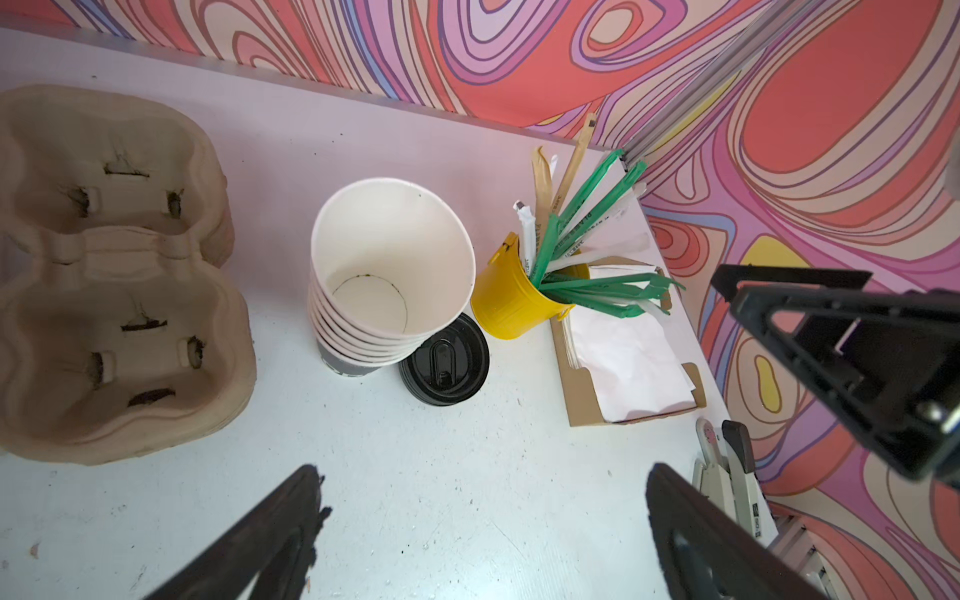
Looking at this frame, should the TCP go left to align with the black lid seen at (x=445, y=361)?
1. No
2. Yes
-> 2. Yes
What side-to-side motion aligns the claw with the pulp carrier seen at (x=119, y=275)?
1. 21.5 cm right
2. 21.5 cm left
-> 2. 21.5 cm left
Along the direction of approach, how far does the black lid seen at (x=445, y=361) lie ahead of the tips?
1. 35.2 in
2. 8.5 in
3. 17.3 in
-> 2. 8.5 in
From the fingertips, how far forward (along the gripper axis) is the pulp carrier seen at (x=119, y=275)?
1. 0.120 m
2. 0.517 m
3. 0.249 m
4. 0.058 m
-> 1. 0.120 m
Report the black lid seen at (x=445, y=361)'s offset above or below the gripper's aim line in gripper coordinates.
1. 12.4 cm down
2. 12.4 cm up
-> 1. 12.4 cm down
